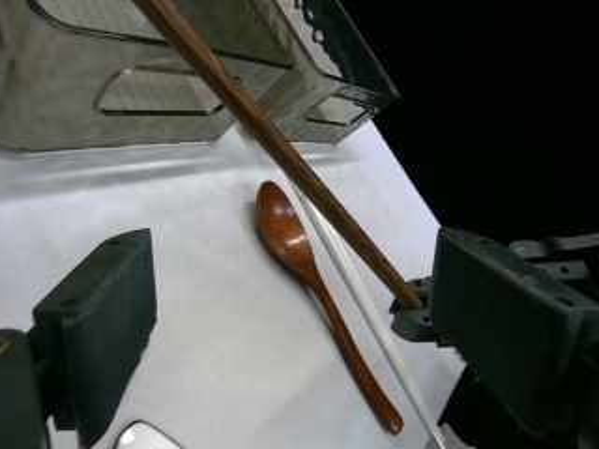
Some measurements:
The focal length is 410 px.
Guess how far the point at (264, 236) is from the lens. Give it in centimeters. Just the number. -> 25.8
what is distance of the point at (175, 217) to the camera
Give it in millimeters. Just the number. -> 225
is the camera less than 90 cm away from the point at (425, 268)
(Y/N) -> Y
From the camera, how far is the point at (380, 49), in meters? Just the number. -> 1.140
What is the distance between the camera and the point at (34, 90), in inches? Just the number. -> 5.7
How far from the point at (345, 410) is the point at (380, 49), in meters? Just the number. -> 1.090
